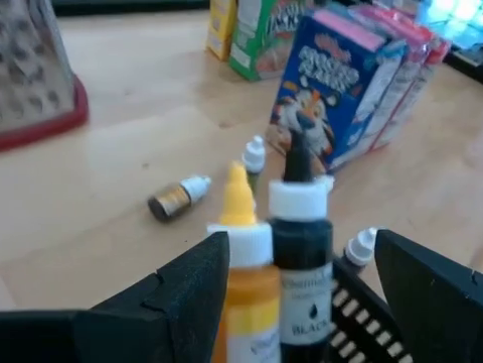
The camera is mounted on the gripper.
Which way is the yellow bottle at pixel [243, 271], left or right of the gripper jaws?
left
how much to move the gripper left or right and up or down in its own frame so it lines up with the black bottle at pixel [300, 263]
0.2 cm right and 2.3 cm down
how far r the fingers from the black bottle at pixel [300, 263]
approximately 3.1 cm
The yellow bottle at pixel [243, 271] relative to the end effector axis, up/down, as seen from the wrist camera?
1.7 cm down
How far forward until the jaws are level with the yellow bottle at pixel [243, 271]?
approximately 0.8 cm
